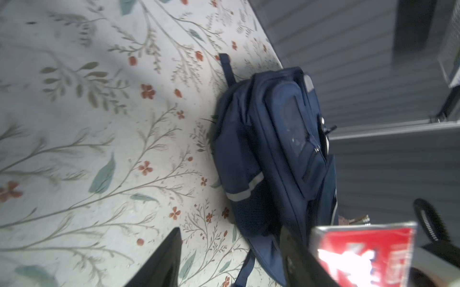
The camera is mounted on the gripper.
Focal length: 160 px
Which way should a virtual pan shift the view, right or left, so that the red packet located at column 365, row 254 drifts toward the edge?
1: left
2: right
1: left
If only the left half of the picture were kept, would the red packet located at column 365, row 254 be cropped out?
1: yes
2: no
1: yes
